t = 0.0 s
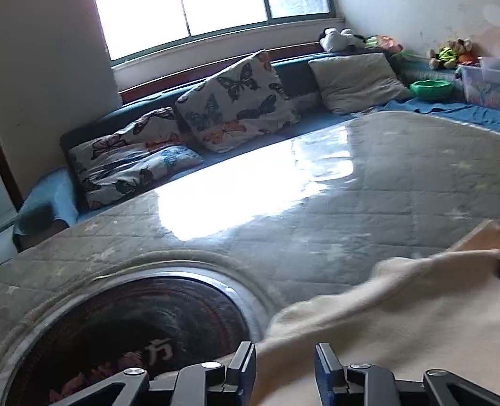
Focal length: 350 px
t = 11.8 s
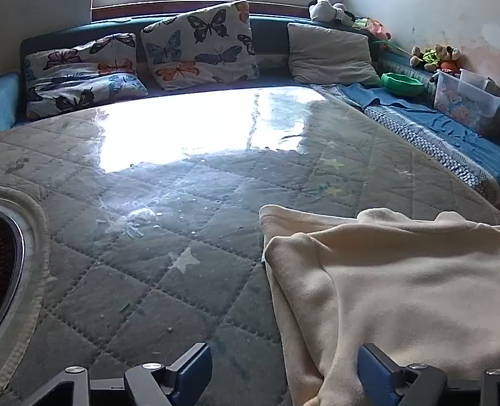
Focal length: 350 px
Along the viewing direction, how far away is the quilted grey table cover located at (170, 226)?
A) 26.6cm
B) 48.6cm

A

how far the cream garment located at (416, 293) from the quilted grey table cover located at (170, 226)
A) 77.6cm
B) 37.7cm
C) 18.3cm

C

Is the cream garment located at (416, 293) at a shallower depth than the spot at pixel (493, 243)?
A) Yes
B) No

A

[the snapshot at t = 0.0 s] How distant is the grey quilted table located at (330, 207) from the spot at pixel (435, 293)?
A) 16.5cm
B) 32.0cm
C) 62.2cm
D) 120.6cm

A

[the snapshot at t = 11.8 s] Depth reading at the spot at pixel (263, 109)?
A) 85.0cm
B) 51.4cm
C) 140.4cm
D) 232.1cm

B

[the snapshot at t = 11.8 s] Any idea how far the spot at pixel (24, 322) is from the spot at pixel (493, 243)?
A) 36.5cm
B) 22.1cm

A

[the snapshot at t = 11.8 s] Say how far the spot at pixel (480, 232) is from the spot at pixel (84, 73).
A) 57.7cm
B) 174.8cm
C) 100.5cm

B

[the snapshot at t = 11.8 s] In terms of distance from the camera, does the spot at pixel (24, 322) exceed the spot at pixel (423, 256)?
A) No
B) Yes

A

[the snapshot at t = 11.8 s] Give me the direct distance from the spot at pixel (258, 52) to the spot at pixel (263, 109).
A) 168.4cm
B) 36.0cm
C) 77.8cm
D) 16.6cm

A

